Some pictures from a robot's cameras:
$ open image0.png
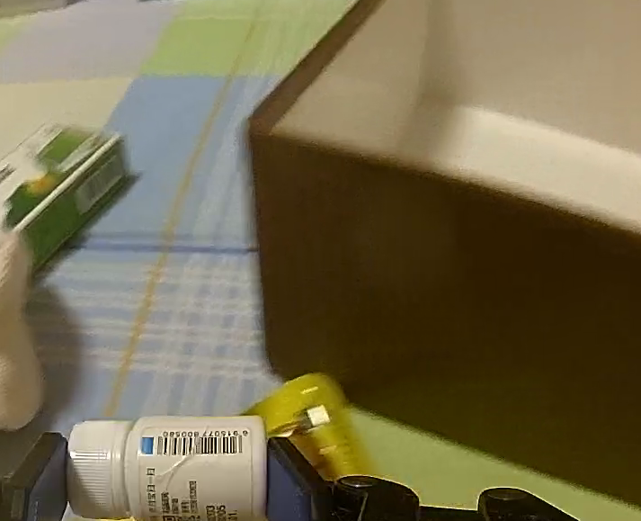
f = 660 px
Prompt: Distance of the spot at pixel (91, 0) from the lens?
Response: about 57.6 centimeters

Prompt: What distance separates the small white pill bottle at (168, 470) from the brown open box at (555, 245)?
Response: about 11.6 centimeters

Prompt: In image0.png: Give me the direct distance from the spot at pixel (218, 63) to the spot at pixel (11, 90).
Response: about 15.9 centimeters

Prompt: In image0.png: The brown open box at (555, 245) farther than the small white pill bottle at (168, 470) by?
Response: about 5.1 centimeters

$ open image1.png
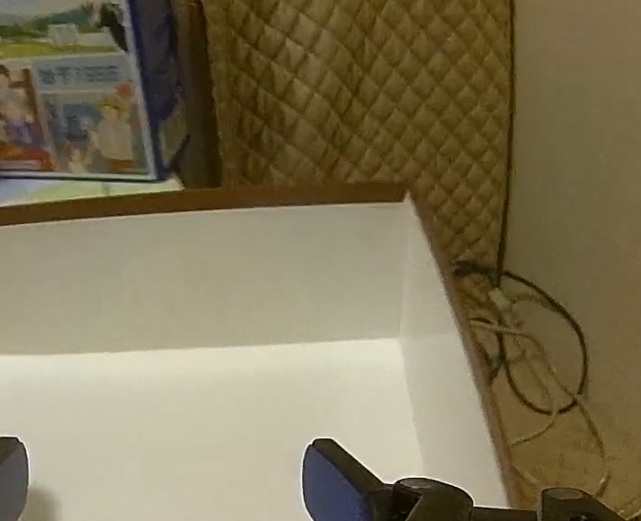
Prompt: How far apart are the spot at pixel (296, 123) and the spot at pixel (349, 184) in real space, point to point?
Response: about 36.6 centimeters

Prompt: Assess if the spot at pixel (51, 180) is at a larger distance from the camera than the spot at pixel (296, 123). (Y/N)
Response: N

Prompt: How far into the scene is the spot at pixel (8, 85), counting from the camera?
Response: about 55.3 centimeters

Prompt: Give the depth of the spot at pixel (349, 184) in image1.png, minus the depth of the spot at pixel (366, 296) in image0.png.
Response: 15.5 centimeters

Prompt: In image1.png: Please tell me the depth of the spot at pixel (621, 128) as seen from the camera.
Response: about 70.6 centimeters

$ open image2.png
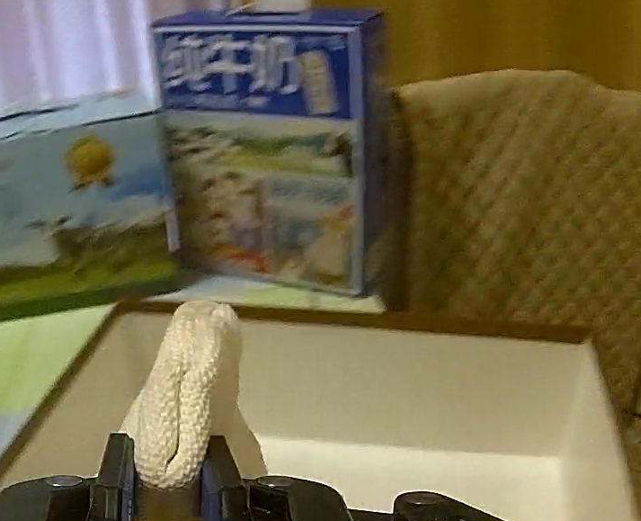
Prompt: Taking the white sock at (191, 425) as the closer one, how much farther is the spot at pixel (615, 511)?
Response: about 21.2 centimeters

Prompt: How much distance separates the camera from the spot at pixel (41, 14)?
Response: about 141.6 centimeters

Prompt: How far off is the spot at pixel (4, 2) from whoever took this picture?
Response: about 136.9 centimeters

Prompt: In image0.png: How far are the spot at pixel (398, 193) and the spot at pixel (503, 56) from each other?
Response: about 25.2 centimeters

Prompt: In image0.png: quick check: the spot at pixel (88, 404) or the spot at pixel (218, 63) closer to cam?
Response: the spot at pixel (88, 404)

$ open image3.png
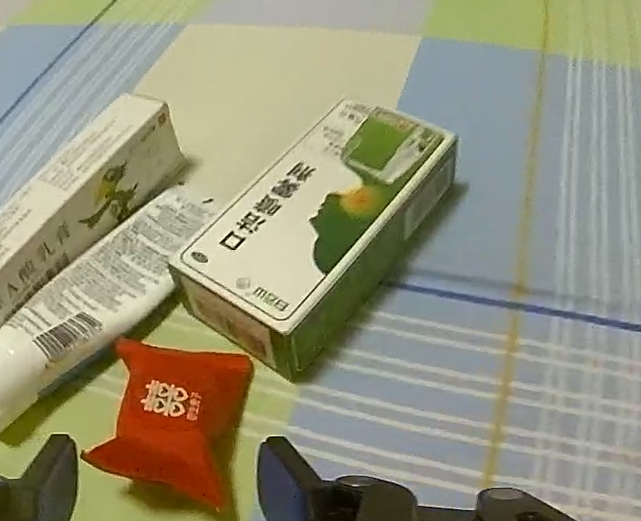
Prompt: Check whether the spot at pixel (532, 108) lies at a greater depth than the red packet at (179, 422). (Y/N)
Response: Y

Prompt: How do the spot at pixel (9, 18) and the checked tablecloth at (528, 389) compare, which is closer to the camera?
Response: the checked tablecloth at (528, 389)

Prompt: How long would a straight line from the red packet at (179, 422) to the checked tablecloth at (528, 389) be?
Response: about 12.1 centimeters

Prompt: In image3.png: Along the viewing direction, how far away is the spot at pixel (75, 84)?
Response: about 37.2 centimeters

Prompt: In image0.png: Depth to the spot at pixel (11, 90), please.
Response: about 45.9 centimeters

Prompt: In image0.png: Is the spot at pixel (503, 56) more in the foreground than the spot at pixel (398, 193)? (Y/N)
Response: N

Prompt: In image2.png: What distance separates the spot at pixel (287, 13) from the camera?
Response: about 63.6 centimeters

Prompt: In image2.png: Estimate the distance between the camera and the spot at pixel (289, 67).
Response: about 61.6 centimeters

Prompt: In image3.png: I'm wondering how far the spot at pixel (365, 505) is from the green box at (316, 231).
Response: about 15.6 centimeters

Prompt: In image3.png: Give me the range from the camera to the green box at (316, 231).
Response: about 24.1 centimeters

